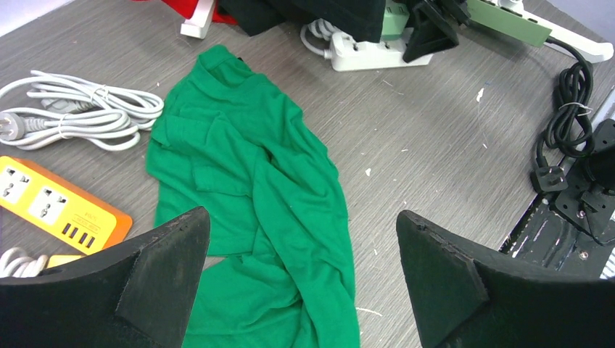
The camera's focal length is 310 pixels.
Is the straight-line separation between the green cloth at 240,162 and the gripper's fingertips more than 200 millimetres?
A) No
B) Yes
B
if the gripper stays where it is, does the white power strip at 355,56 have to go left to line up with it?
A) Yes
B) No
A
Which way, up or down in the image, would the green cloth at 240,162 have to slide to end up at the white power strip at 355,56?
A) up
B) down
A
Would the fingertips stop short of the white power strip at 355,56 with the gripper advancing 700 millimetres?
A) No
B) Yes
A
